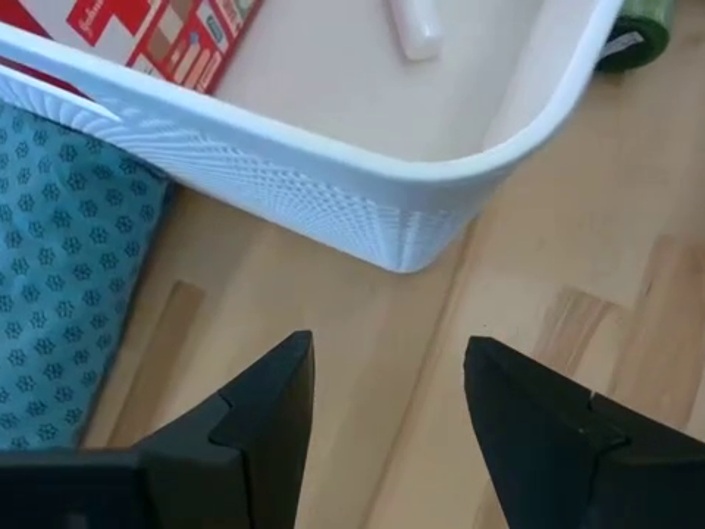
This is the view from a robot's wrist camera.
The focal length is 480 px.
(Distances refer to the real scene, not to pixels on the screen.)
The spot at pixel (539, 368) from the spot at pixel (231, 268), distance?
~25.7 centimeters
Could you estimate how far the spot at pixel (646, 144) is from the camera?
~30.2 centimeters
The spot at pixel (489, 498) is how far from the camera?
~27.4 centimeters
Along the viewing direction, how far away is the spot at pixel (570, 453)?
~6.5 centimeters
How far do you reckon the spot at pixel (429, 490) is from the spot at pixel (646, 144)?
~25.3 centimeters
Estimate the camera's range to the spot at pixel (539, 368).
~8.7 centimeters
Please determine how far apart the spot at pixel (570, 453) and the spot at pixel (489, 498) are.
~24.2 centimeters
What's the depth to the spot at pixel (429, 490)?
~27.8 centimeters
